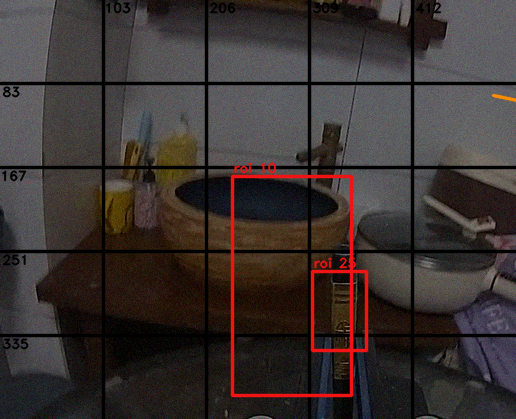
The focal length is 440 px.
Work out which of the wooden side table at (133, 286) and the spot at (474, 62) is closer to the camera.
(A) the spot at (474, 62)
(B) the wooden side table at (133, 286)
(B)
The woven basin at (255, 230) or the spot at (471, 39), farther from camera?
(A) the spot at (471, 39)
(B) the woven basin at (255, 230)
(A)
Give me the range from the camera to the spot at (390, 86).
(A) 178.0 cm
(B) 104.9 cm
(B)
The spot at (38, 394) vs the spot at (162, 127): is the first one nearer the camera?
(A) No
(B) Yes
(B)
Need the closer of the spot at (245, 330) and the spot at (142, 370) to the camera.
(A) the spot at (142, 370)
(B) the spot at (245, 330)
(A)
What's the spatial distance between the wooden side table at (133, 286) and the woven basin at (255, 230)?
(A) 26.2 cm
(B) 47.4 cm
(A)
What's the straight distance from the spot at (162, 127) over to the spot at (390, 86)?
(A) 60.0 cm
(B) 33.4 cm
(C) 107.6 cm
(A)
